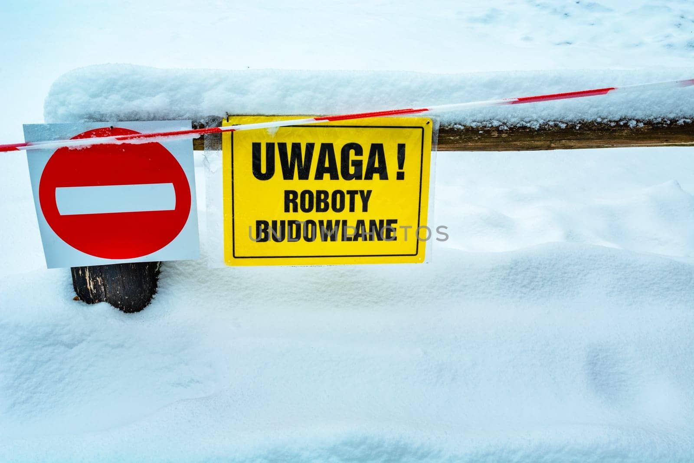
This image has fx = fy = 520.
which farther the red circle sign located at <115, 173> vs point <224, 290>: point <224, 290>
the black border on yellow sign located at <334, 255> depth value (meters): 0.913
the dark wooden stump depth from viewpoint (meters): 0.904
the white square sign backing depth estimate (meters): 0.828
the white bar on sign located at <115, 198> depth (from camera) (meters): 0.830
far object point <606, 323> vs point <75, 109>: point <606, 323>
